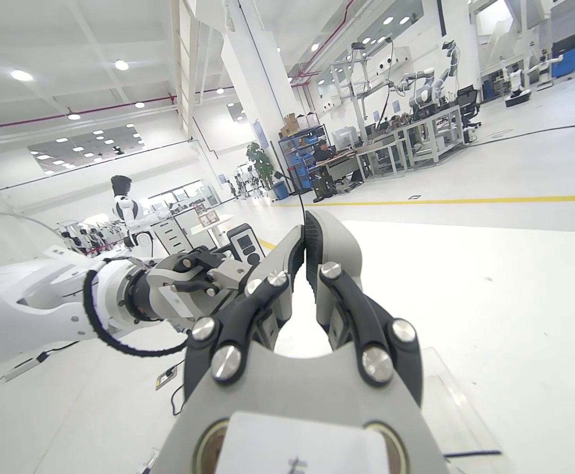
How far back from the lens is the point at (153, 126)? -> 622 cm
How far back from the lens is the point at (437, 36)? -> 459 cm
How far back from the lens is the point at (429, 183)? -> 281 cm
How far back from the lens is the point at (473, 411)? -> 20 cm
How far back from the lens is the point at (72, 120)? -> 522 cm
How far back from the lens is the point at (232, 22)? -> 400 cm
